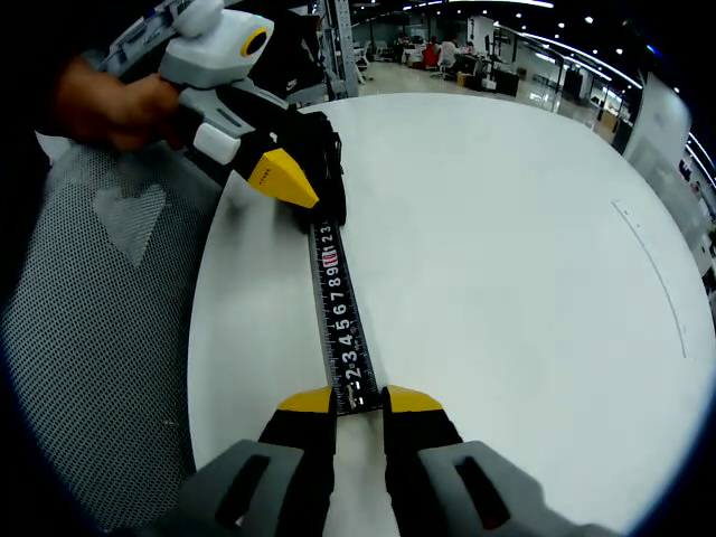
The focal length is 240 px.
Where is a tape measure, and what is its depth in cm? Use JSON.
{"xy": [349, 368], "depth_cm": 12.0}
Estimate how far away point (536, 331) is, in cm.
13.2
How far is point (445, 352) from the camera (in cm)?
13.5
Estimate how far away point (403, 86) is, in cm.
262.3
